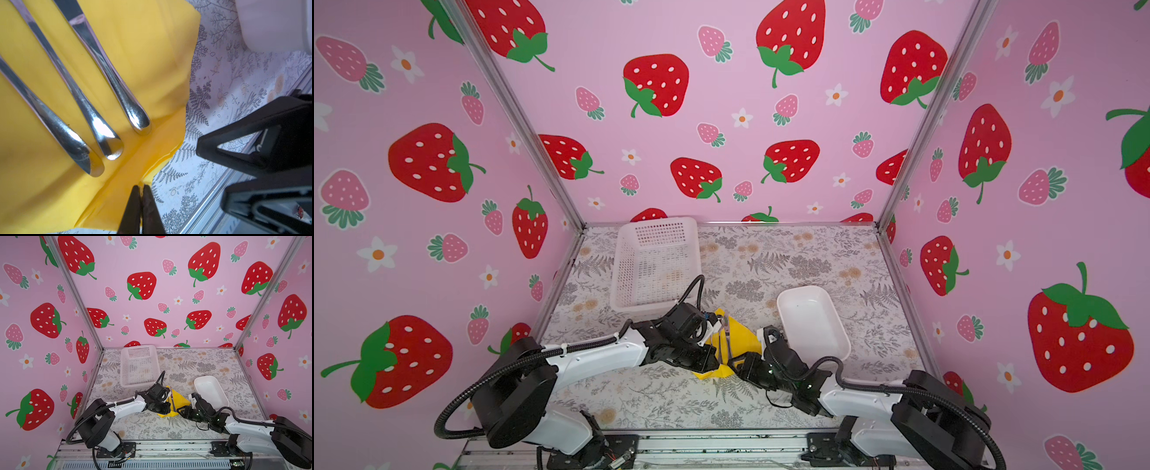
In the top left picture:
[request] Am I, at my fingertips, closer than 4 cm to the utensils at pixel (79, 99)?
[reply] no
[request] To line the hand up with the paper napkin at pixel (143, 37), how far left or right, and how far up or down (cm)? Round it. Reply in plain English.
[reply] Needs 0 cm right and 8 cm up to point at the paper napkin at pixel (143, 37).
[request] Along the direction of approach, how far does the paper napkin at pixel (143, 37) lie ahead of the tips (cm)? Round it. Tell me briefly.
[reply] 7 cm forward.
